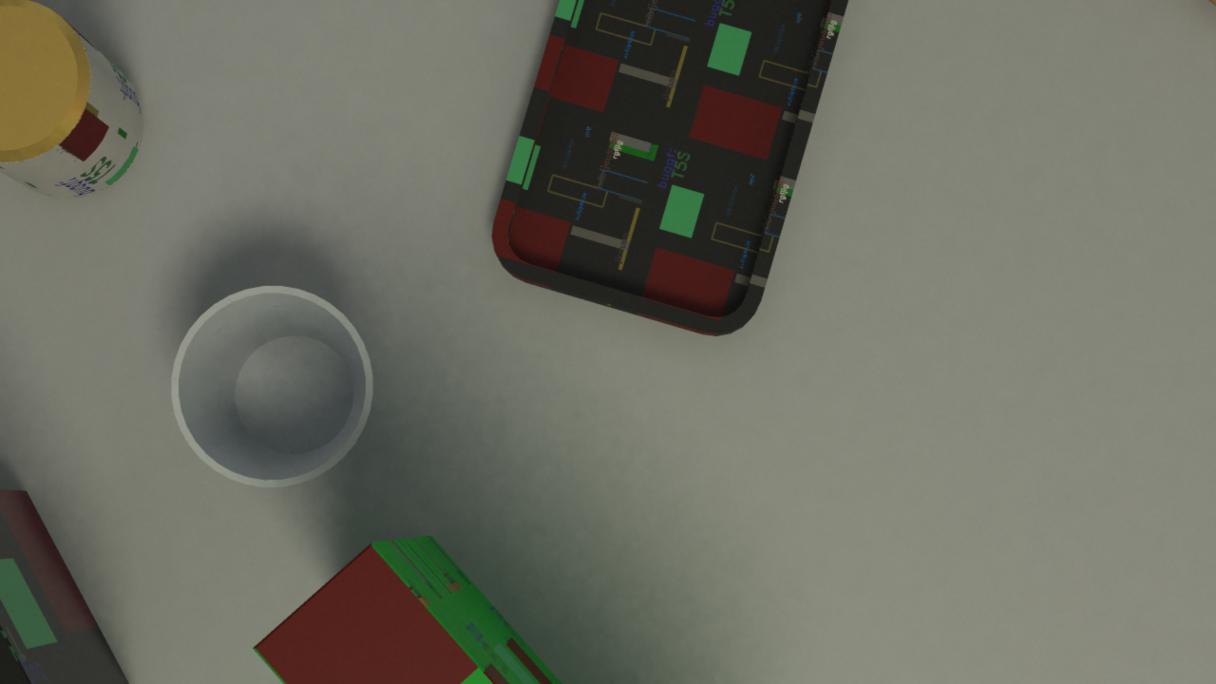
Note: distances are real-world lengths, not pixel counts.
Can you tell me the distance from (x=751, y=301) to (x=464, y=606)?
0.217m

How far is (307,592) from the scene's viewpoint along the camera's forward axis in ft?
3.573

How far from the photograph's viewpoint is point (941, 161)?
3.616 ft

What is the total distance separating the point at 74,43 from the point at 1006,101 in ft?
1.335

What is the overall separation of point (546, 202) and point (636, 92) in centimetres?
6.3

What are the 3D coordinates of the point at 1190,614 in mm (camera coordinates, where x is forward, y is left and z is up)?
(1088, -256, -119)

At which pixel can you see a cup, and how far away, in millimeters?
(272, 386), 1091 millimeters

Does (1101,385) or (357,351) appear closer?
(357,351)

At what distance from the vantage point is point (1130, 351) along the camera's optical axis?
3.597 feet

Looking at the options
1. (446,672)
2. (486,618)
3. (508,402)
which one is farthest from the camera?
(508,402)

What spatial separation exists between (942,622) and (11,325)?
43.1 cm

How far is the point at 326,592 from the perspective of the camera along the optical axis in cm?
81.4

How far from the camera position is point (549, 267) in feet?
3.596

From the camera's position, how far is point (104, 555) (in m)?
1.090

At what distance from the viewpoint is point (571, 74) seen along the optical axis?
1.102 meters

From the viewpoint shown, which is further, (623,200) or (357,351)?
(623,200)

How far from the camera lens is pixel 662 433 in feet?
3.589

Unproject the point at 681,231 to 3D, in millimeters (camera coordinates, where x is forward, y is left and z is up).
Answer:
(1097, -33, 49)
